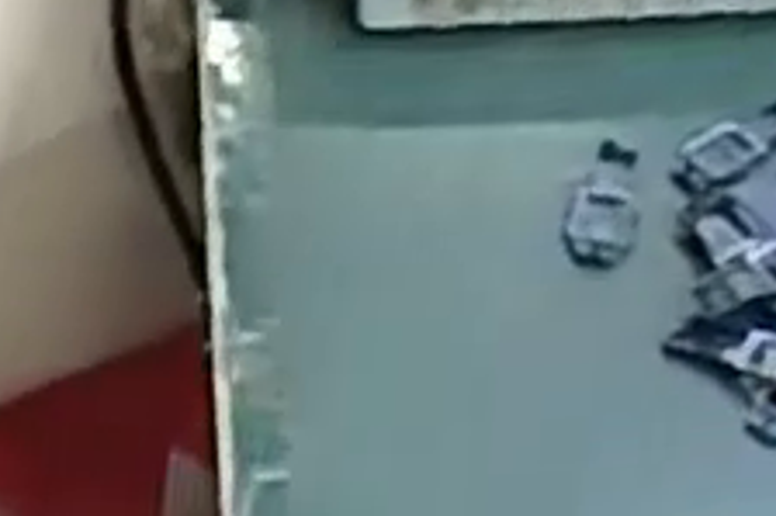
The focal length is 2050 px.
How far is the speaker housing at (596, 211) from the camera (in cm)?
48.3
